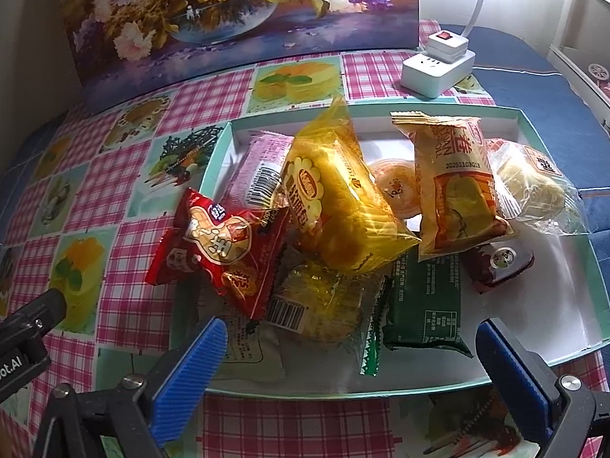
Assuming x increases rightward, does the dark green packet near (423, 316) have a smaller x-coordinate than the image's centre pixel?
no
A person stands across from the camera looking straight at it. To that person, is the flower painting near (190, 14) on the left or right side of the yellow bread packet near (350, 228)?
right
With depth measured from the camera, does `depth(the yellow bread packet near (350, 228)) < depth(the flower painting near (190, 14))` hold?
yes
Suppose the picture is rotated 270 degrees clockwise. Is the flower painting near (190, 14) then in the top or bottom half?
bottom
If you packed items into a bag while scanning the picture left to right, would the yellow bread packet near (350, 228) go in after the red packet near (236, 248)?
yes
